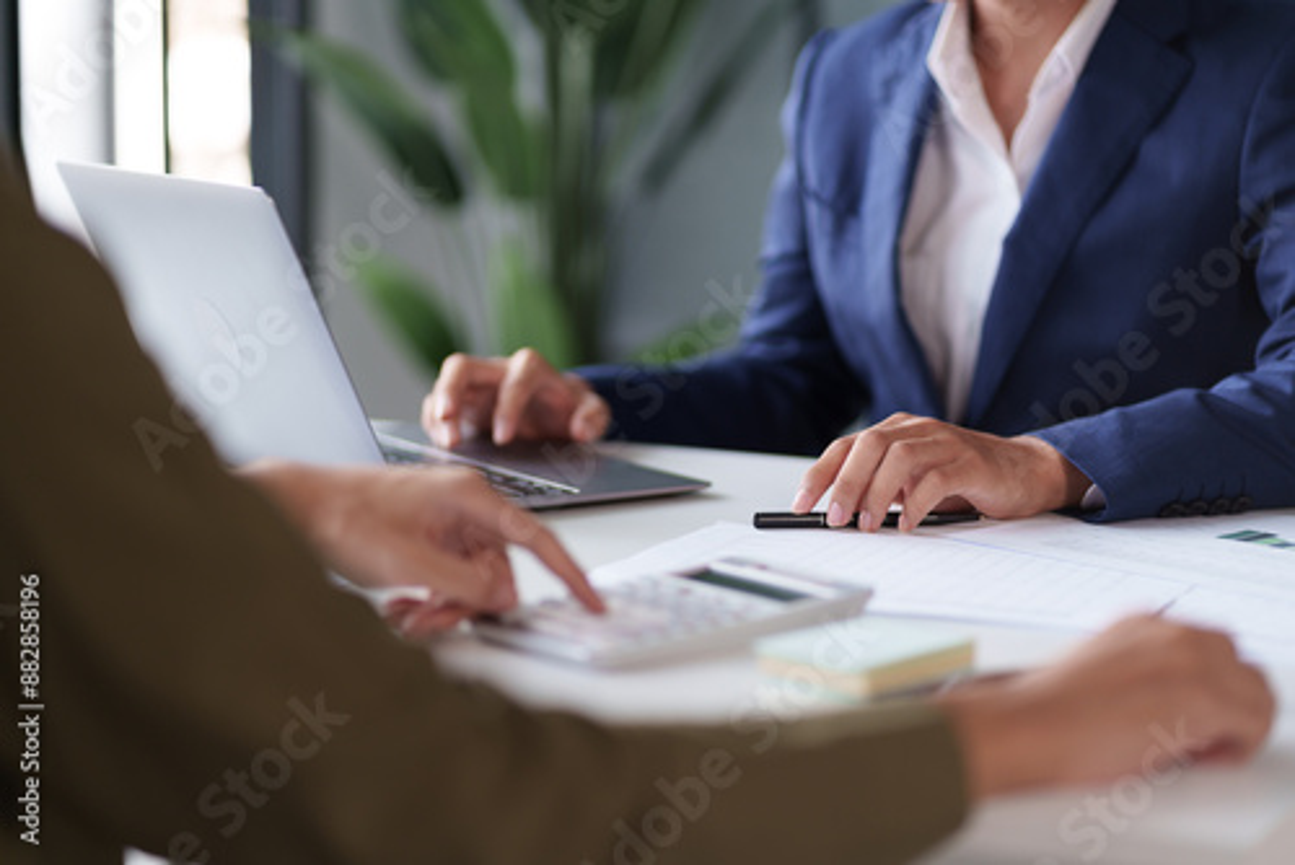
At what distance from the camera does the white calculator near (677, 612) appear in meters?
1.01 m
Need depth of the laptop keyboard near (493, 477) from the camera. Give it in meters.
1.35 m
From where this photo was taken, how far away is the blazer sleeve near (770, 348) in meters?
1.74 m
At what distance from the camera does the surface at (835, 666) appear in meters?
0.92 m
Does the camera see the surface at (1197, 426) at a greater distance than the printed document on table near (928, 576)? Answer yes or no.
Yes
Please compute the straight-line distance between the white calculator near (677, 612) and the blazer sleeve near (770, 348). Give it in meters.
0.76 m
